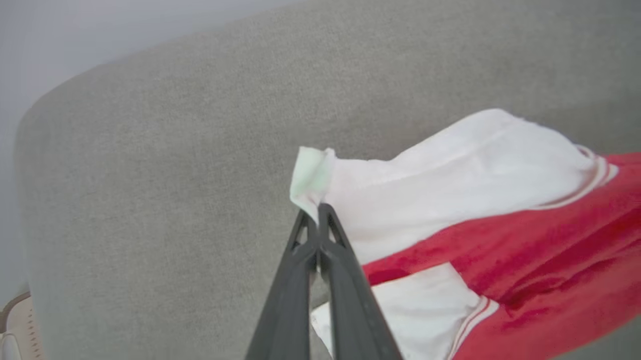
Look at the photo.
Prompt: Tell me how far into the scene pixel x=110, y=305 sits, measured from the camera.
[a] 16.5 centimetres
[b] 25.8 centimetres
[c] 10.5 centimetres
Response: b

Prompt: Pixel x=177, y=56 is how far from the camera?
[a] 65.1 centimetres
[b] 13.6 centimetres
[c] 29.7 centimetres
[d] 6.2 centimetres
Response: c

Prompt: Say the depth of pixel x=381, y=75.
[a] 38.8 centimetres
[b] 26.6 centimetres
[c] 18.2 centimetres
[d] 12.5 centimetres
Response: b

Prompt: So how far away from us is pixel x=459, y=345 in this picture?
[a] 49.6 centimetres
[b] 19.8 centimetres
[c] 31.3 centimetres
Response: b

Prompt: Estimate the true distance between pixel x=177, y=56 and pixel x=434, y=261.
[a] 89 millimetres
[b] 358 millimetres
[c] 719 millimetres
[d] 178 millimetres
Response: b

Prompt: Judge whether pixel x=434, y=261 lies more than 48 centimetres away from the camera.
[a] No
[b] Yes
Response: a

